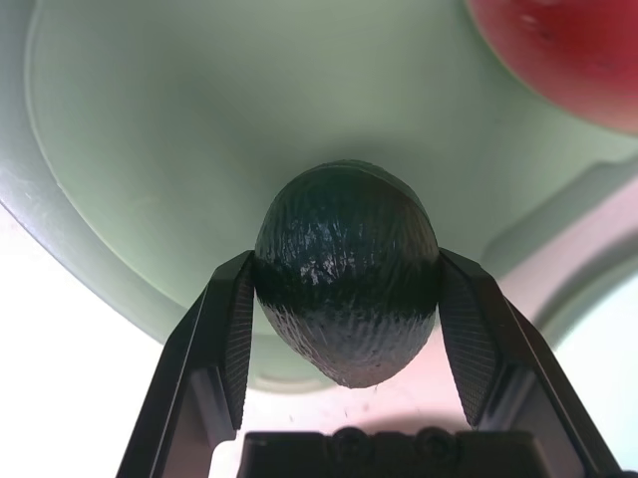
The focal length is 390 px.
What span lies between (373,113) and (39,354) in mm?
166

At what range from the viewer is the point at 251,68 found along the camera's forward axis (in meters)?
0.138

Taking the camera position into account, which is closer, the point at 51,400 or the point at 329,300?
the point at 329,300

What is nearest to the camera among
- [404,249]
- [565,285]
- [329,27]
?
[404,249]

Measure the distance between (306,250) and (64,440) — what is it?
156mm

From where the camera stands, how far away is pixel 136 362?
16.8 cm

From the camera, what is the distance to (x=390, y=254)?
0.341ft

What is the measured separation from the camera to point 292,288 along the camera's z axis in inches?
4.31

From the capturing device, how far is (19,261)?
14.6cm

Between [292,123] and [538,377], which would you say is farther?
[292,123]

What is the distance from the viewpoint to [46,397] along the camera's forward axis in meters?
0.166

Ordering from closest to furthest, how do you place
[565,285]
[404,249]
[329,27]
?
[404,249] → [329,27] → [565,285]

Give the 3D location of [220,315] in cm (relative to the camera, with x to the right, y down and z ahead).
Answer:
(-2.2, 1.8, 9.2)

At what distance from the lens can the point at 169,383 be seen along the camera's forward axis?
75 millimetres

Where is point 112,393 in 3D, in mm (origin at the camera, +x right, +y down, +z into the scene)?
(-88, 68, 170)

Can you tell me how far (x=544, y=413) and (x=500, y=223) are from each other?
0.118 m

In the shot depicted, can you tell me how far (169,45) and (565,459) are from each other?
153 mm

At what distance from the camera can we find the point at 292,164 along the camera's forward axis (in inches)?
5.99

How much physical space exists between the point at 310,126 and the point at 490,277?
0.084 metres

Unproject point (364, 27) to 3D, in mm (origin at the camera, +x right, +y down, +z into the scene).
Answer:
(18, -76, 140)

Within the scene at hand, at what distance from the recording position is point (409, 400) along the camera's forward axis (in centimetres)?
20.1

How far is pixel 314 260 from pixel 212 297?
2.8 centimetres

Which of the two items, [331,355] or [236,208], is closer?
[331,355]
